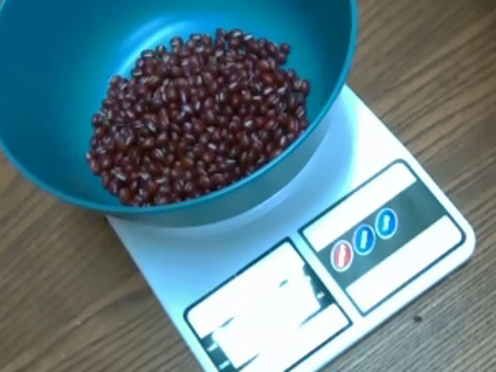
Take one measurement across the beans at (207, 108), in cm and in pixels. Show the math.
Real size ≈ 11.7 cm
Edges: (87, 163), (293, 69)
Size in the image = √((293 - 87)² + (163 - 69)²) = 226 px
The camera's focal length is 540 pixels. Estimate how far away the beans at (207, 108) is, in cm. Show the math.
Distance from the camera = focal length · real size / size in the image = 540 · 11.7 / 226 = 28.0 cm
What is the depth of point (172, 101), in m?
0.276
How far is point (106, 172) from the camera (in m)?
0.271
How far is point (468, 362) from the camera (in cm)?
26.6
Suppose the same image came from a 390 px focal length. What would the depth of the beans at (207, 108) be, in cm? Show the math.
Distance from the camera = focal length · real size / size in the image = 390 · 11.7 / 226 = 20.2 cm
